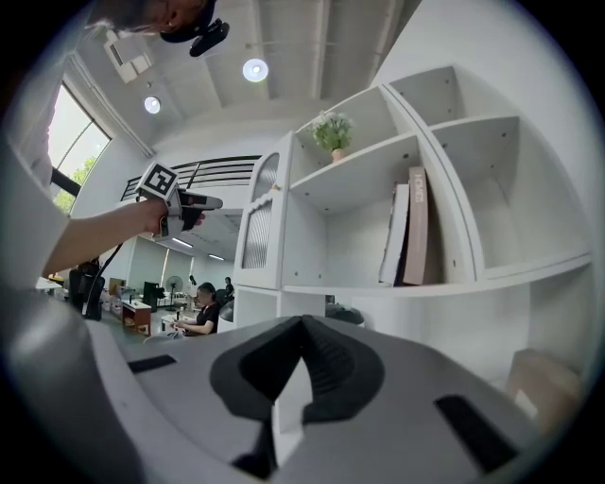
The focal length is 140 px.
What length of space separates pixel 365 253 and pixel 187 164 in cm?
390.9

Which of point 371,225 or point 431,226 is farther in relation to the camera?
point 371,225

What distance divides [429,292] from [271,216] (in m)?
0.437

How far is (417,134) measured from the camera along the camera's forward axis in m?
0.210

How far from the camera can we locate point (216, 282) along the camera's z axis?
18.075 ft

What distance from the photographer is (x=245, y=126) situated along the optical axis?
2776 millimetres

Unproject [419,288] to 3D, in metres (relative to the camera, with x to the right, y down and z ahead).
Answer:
(0.178, 0.069, 0.179)

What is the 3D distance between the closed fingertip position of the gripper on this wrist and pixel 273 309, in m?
0.610

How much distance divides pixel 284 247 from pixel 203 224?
3383 millimetres

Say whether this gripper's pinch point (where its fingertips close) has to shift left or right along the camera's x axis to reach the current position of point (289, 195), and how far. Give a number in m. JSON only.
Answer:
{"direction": "left", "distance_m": 0.038}

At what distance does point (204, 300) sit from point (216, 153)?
9.972 feet

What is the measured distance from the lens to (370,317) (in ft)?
3.793

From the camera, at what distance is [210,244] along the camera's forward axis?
14.344ft

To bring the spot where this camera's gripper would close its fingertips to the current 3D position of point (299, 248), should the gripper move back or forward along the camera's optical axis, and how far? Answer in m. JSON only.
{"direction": "forward", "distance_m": 0.344}

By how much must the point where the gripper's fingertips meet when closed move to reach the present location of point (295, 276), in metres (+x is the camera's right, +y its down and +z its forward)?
(-0.017, 0.044, 0.314)

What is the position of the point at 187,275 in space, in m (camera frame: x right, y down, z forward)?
(-4.997, 1.353, 5.089)

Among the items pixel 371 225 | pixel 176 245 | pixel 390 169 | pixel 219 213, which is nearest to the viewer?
pixel 390 169

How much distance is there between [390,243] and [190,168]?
150.32 inches

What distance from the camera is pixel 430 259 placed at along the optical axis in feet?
0.830

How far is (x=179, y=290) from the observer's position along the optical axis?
4605mm

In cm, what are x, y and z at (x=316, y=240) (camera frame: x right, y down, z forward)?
(4.8, -1.4, 53.1)

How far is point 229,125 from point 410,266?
4517mm

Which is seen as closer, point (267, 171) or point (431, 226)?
point (431, 226)

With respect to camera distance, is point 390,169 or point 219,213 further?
point 219,213

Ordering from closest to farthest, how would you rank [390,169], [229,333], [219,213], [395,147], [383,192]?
1. [229,333]
2. [395,147]
3. [390,169]
4. [383,192]
5. [219,213]

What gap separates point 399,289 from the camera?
0.198 meters

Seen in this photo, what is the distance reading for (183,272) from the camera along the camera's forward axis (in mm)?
4987
